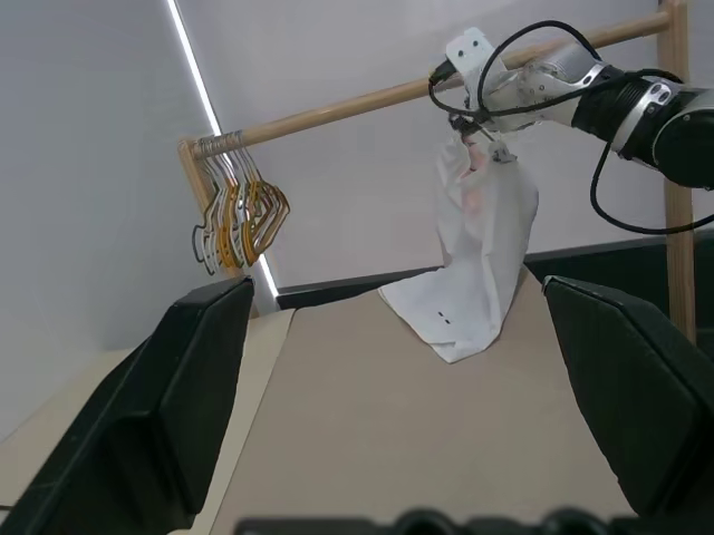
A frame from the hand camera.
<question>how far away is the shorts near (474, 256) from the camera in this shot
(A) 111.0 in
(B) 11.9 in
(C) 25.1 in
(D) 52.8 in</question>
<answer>C</answer>
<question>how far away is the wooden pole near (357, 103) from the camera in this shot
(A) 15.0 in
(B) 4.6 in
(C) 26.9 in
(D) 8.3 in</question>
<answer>C</answer>
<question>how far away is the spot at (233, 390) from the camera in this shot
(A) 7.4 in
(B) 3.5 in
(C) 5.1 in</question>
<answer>B</answer>
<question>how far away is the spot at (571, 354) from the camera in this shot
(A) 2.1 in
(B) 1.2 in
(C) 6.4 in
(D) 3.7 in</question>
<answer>D</answer>
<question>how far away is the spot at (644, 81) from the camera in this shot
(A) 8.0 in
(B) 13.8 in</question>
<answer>B</answer>
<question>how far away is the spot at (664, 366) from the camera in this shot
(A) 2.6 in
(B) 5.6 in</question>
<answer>A</answer>
